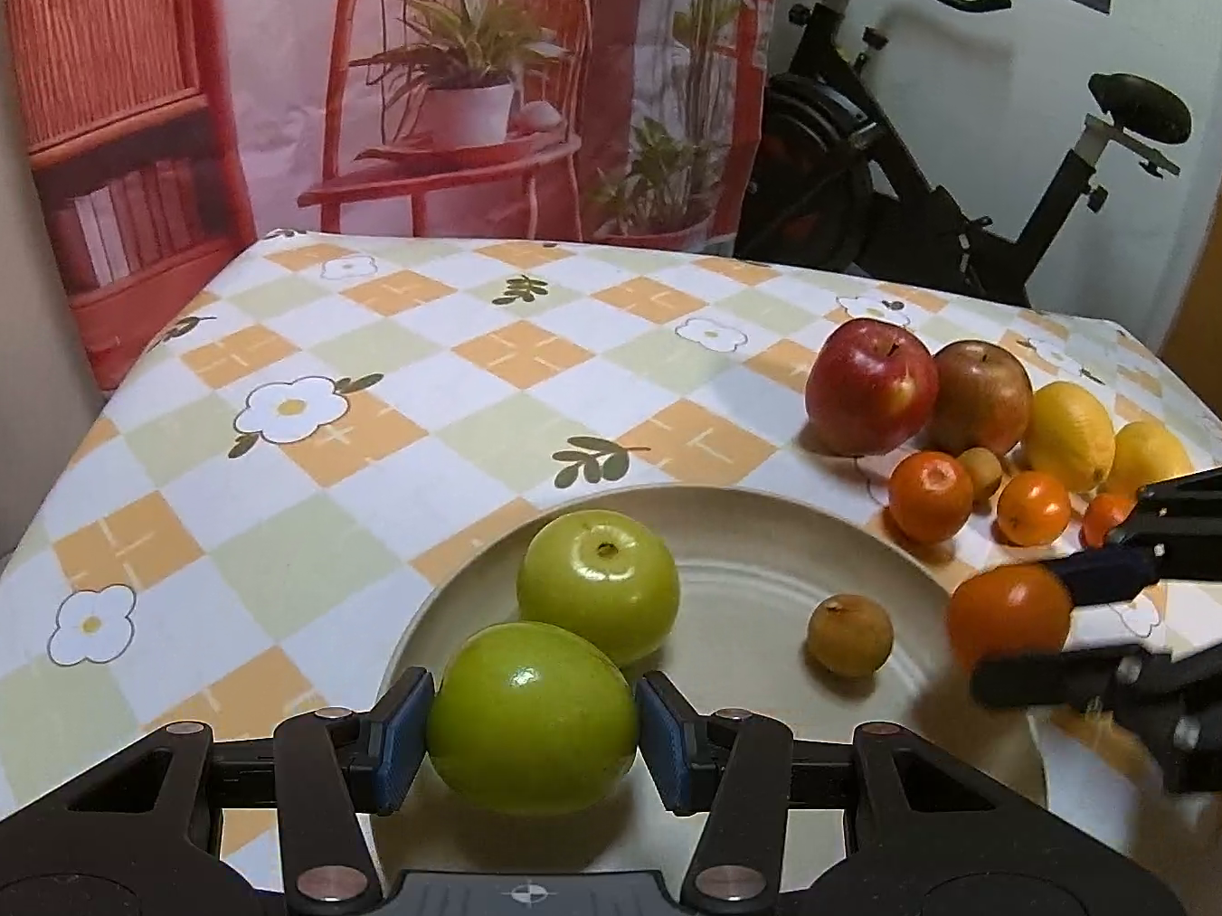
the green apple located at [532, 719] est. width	1.7 inches
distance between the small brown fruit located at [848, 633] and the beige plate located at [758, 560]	1.9 inches
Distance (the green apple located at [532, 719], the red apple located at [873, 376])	8.7 inches
